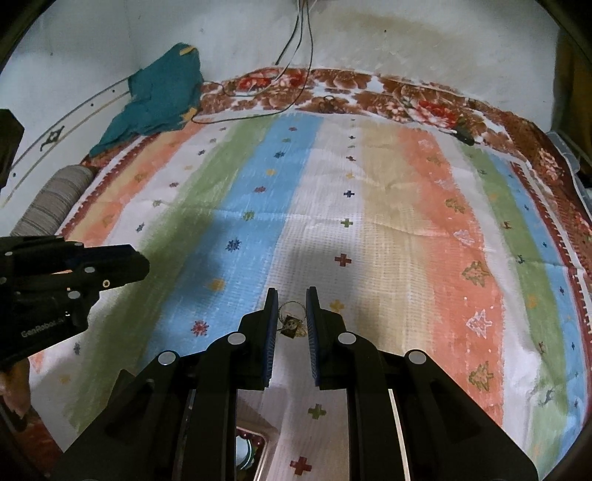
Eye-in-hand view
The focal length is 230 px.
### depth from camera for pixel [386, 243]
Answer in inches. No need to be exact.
Roughly 11 inches.

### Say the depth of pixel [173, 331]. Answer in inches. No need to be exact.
Roughly 9 inches.

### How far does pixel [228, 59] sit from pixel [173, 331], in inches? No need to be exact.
Estimated: 40 inches.

